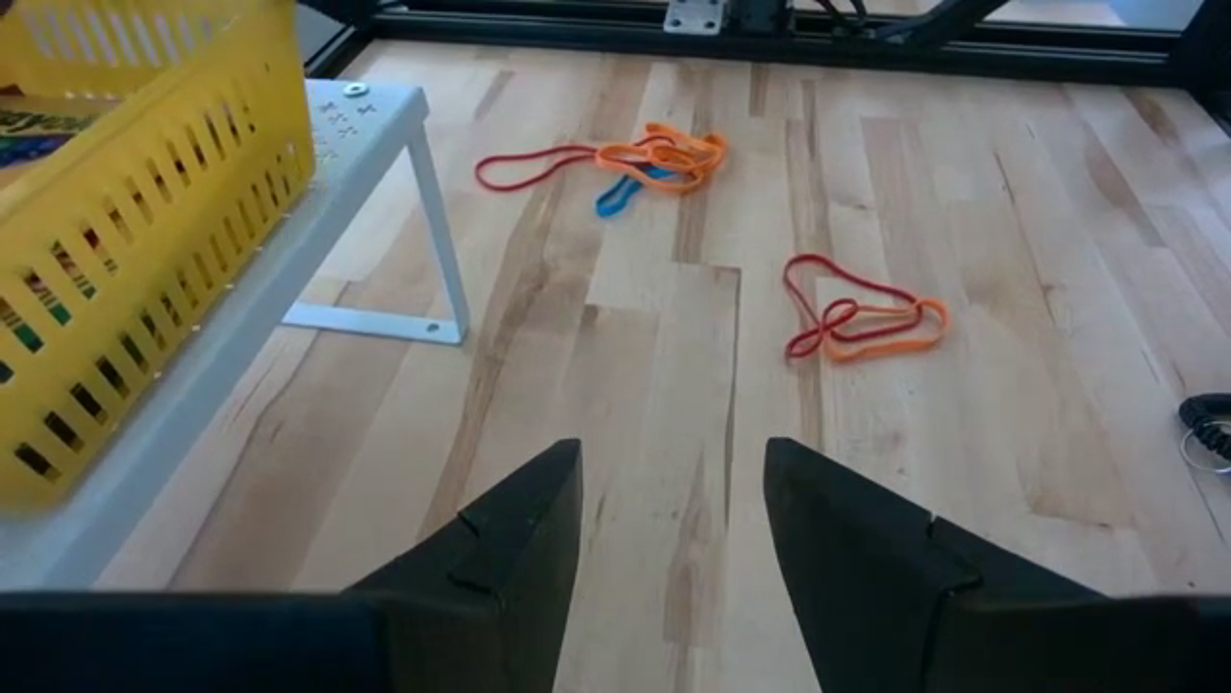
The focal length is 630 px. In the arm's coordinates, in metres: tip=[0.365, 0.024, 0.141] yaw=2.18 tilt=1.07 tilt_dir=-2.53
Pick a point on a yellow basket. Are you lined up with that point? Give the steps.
Yellow basket: pixel (139, 218)
Where the gripper would land if it went straight down: (653, 690)
Gap right in the picture ≈ -0.111 m
Gap up in the picture ≈ 0.049 m
Picture right, in the arm's axes = (cos(yaw), sin(yaw)) = (cos(2.18), sin(2.18)) = (-0.572, 0.820)
Picture up, in the arm's axes = (-sin(yaw), cos(yaw)) = (-0.820, -0.572)
Move = gap right * picture right + gap up * picture up = -0.111 * (-0.572, 0.820) + 0.049 * (-0.820, -0.572) = (0.023, -0.119) m
Target = tip + move = (0.365, 0.024) + (0.023, -0.119) = (0.388, -0.095) m
Distance to move = sqrt(0.023^2 + (-0.119)^2) = 0.121 m
Lined up (within 0.02 m)? 0.121 >= 0.02, so no
